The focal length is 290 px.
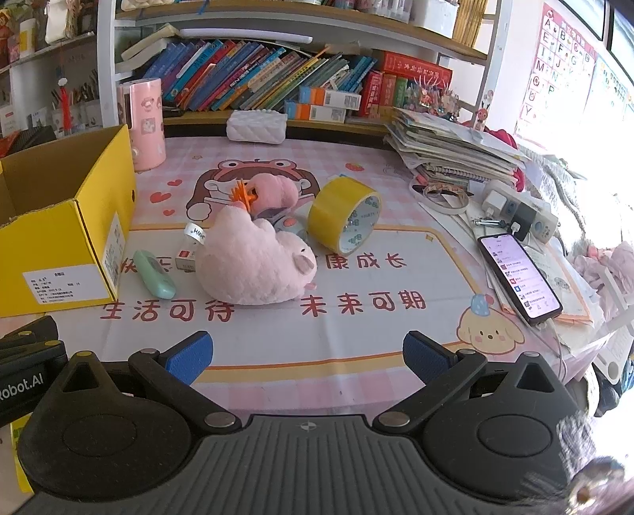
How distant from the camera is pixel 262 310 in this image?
26.8cm

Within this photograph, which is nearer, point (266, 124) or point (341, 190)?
point (341, 190)

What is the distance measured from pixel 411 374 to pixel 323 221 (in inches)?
6.81

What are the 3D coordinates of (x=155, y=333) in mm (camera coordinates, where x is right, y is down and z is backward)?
(-132, 61, -230)

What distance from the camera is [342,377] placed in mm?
226

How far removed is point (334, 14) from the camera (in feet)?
1.540

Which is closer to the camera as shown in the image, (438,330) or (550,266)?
(438,330)

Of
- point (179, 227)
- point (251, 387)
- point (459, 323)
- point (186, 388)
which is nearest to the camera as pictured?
point (186, 388)

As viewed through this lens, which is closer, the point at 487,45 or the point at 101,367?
the point at 101,367

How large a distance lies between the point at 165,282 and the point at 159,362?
0.603 ft

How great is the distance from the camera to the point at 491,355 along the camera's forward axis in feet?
0.833

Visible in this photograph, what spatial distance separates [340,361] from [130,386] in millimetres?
188

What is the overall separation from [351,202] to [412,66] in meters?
0.619

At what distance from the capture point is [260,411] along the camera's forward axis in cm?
19.7

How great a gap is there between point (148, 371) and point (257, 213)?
11.45 inches

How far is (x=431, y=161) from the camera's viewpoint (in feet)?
1.693

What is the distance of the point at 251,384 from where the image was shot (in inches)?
8.33

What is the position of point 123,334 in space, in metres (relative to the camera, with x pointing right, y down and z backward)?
(-0.163, 0.063, -0.222)

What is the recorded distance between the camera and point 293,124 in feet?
2.079

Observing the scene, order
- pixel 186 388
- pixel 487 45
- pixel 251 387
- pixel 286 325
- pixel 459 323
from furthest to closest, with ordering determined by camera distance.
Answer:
1. pixel 487 45
2. pixel 459 323
3. pixel 286 325
4. pixel 251 387
5. pixel 186 388

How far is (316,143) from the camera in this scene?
0.631m

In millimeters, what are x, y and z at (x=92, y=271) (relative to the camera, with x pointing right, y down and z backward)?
(-188, 7, -211)

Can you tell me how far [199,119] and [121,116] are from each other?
246 millimetres
